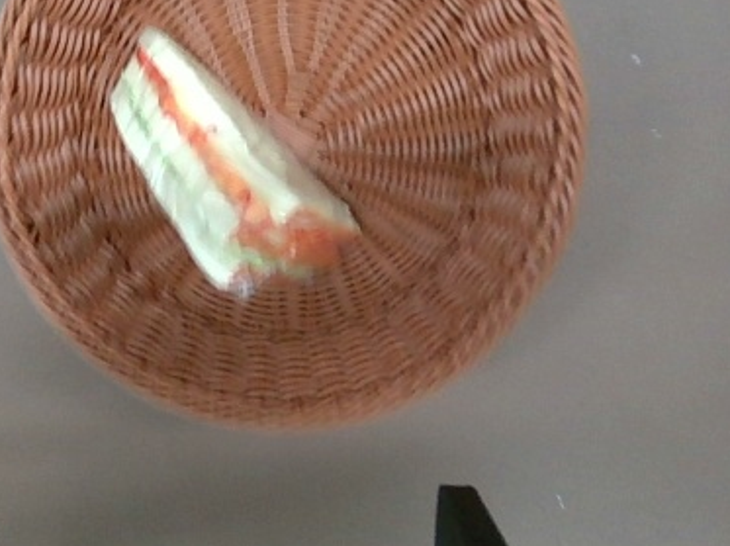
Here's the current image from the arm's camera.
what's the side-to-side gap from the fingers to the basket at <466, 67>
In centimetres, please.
right by 11.4

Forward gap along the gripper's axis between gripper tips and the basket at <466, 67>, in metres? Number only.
0.256

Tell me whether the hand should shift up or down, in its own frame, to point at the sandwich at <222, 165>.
up

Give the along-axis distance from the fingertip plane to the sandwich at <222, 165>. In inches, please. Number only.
6.8

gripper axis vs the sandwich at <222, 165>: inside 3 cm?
no

